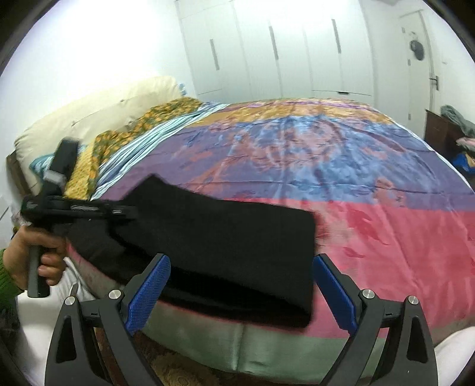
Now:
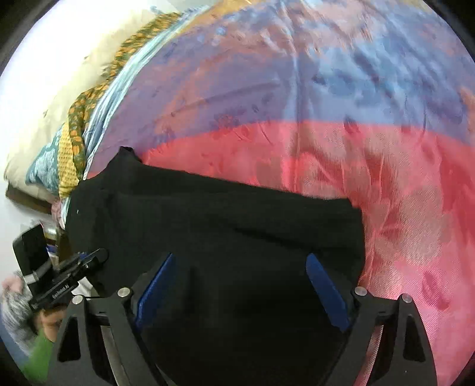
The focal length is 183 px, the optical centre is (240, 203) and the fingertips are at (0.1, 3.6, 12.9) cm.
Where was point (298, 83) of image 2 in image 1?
[283, 183]
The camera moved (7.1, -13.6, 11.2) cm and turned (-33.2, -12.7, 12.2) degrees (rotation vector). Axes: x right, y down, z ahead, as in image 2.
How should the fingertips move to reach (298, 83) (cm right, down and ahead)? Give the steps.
In image 1: (283, 183)
Lens distortion: too large to triangulate
Estimated depth ≈ 14.6 cm
Right of the camera ≈ 5.8 cm
Down from the camera ≈ -12.0 cm
From the fingertips = (right, down, depth) − fingertips = (5.8, -12.0, 14.6) − (0.1, 3.6, 12.9) = (5.7, -15.6, 1.7) cm
Is that point where the fingertips would close? no
